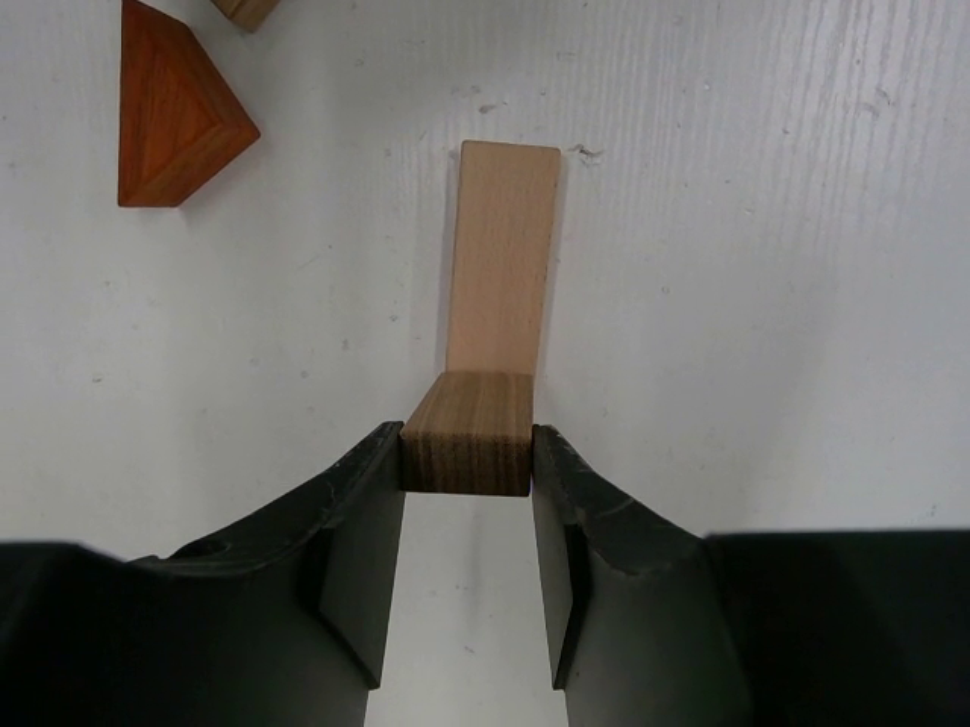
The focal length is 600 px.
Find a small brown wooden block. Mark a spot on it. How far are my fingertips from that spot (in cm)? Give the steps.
Where the fingertips would meet: pixel (465, 436), depth ≈ 14.9 cm
Small brown wooden block: pixel (187, 127), depth ≈ 17.0 cm
Ahead = object depth - fingertip depth = 17.0 - 14.9 = 2.1 cm
Right of the fingertips ≈ -8.1 cm
Down from the fingertips ≈ -8.7 cm
Distance = √(ahead² + right² + down²) = √(2.1² + (-8.1)² + (-8.7)²) = 12.1 cm
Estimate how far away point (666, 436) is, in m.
0.21
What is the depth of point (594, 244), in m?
0.19
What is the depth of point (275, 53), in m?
0.19
